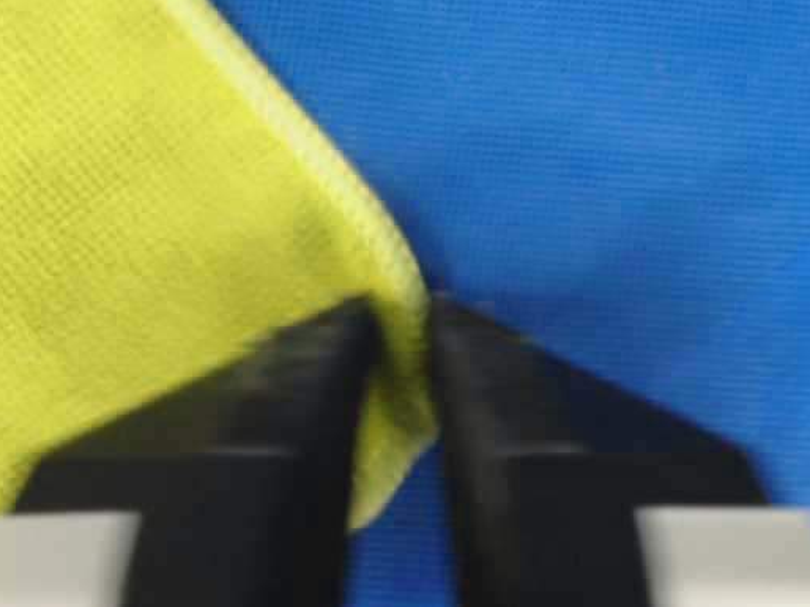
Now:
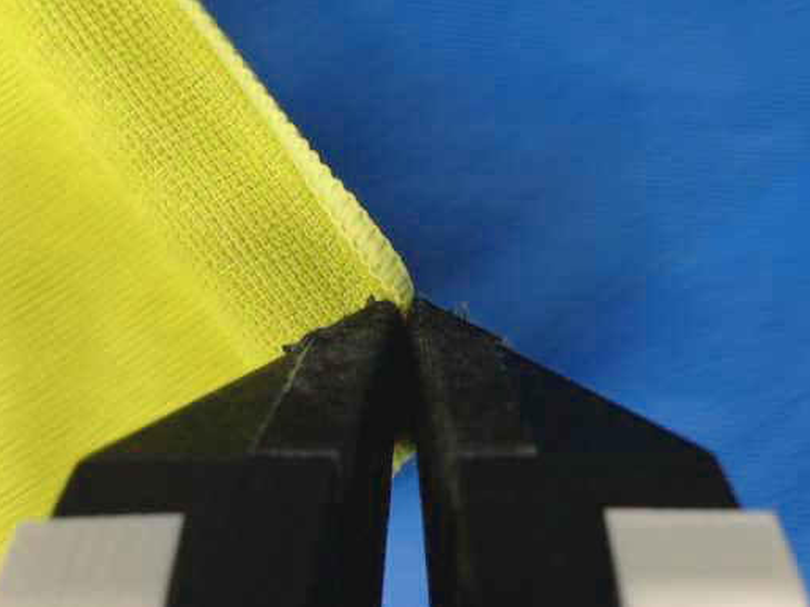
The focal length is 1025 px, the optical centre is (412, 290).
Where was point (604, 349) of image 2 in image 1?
hidden
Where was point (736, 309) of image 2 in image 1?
hidden
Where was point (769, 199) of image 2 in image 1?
[767, 307]
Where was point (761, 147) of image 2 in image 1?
[757, 240]
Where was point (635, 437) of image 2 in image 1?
on the gripper
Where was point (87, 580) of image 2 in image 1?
on the gripper
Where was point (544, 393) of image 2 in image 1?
on the gripper
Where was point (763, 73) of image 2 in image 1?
[761, 145]
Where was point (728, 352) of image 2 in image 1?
hidden
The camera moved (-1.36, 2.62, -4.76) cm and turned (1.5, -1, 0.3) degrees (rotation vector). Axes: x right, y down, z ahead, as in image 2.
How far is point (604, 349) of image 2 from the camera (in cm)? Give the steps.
Same point in image 1: hidden, so can't triangulate
Depth by eye ≈ 21.0 cm
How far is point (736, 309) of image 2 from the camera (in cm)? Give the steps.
Same point in image 1: hidden, so can't triangulate
Depth by eye ≈ 21.4 cm
